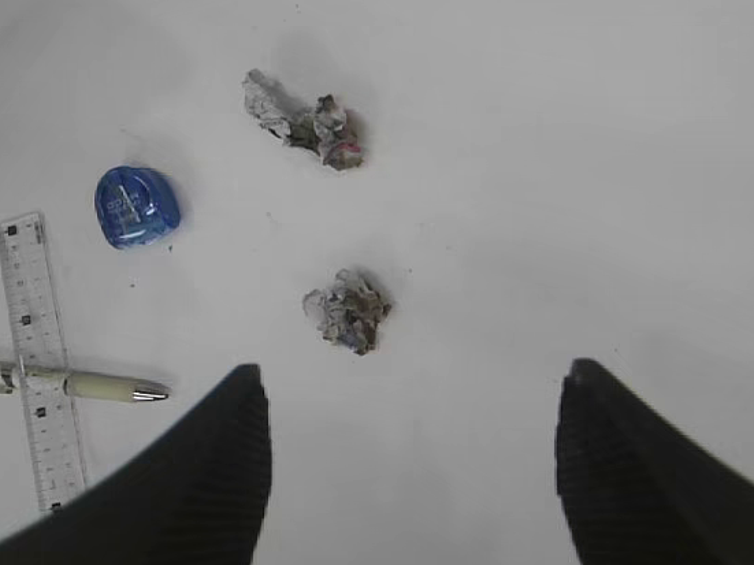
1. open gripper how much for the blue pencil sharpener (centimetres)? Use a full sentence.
The blue pencil sharpener is approximately 4 cm in width.
